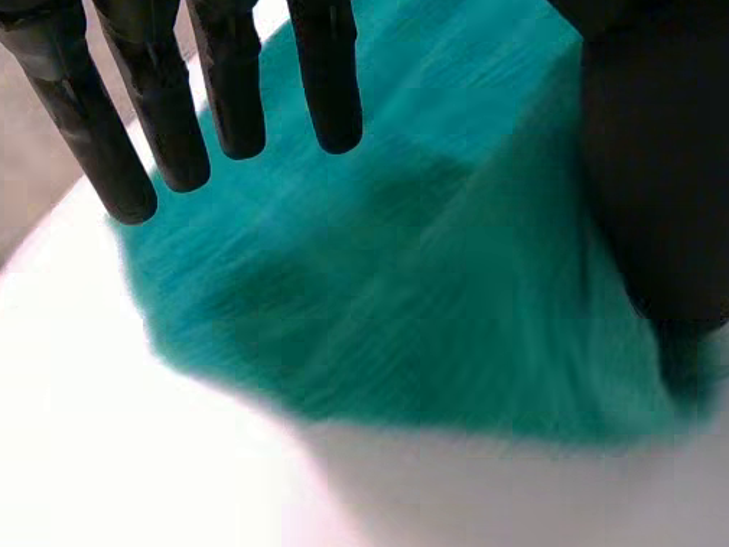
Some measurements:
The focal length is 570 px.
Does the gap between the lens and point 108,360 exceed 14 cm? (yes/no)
Yes.
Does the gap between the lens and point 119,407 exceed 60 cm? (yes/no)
No.
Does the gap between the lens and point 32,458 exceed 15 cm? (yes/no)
Yes.
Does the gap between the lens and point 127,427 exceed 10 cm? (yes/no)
Yes.
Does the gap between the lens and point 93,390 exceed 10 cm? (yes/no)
Yes.
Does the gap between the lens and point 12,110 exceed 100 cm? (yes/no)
No.
